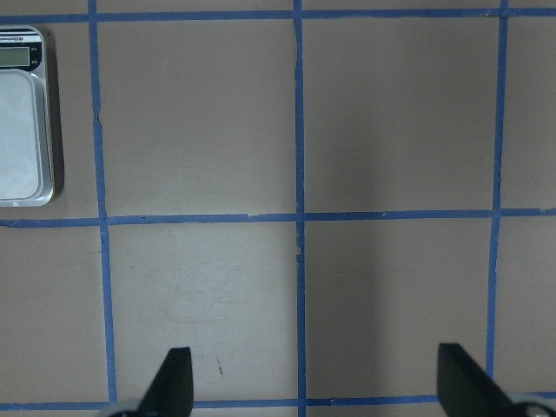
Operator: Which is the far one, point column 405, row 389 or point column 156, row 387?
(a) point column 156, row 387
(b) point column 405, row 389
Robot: b
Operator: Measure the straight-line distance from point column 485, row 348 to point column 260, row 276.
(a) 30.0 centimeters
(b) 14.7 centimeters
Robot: a
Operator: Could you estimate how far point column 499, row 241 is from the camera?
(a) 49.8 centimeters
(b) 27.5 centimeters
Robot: a
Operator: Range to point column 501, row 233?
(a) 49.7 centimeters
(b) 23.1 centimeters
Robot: a
